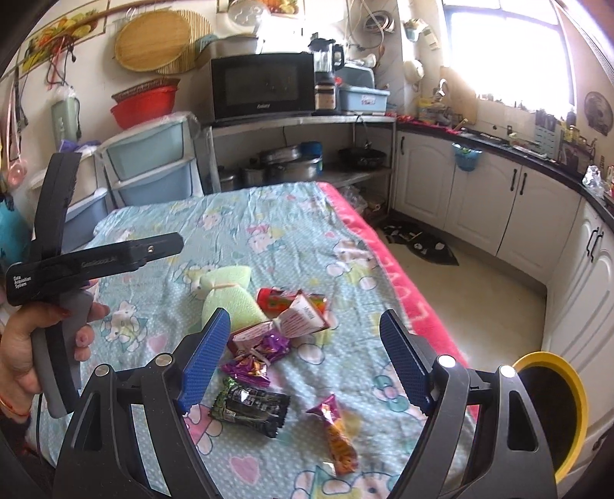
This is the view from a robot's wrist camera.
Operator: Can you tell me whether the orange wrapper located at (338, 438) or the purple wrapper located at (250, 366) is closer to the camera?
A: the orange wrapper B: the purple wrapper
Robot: A: the orange wrapper
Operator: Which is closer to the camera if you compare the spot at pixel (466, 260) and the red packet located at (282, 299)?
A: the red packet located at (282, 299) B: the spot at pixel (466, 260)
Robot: A: the red packet located at (282, 299)
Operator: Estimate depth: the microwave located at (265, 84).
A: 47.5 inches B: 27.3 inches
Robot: B: 27.3 inches
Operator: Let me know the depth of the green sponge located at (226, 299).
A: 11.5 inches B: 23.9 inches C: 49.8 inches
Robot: A: 11.5 inches
